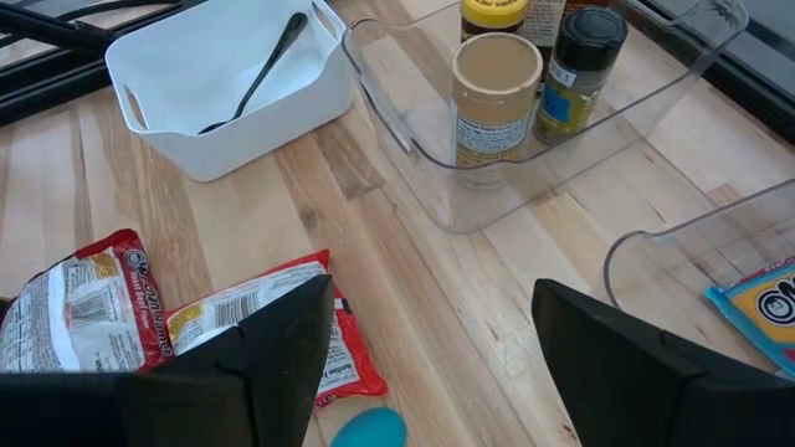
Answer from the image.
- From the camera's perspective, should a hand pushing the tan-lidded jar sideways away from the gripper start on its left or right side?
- Left
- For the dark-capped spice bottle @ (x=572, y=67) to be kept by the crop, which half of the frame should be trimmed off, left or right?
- Left
